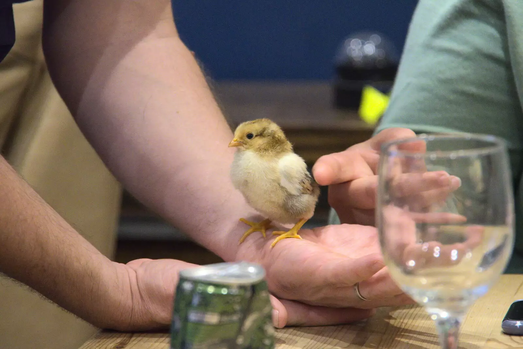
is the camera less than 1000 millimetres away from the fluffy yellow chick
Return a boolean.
True
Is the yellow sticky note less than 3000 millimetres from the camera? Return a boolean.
True
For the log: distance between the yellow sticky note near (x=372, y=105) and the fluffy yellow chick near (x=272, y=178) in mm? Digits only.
752
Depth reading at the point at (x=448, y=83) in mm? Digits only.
892
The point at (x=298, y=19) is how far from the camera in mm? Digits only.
1847
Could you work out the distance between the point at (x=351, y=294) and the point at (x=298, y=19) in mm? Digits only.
1278
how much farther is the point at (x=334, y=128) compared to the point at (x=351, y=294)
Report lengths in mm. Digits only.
755
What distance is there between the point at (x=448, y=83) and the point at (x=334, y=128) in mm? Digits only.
498
